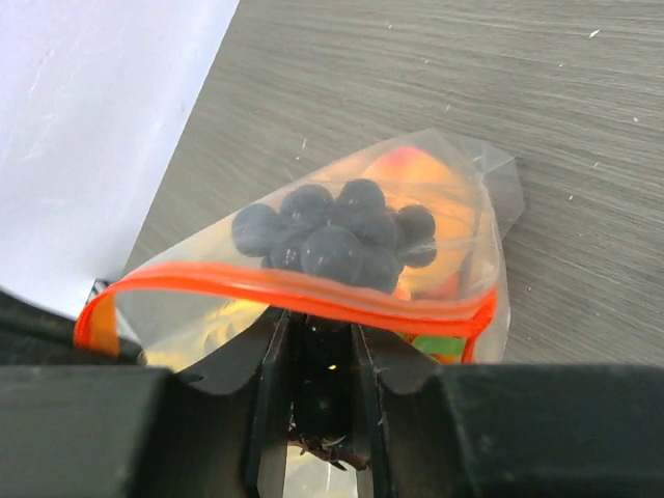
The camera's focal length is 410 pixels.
> Kindly provide the distance between the point at column 503, row 223 and the point at column 111, row 21. Answer in centimetres. Return JSON.
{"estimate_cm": 55.2}
> How far is the point at column 324, row 36 from me, looking through this camera (centimetres)? Return JSON.
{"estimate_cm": 46.1}
> Of the two, the point at column 407, row 43 and the point at column 111, row 21, which is closest to the camera? Return JSON.
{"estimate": "point at column 407, row 43"}
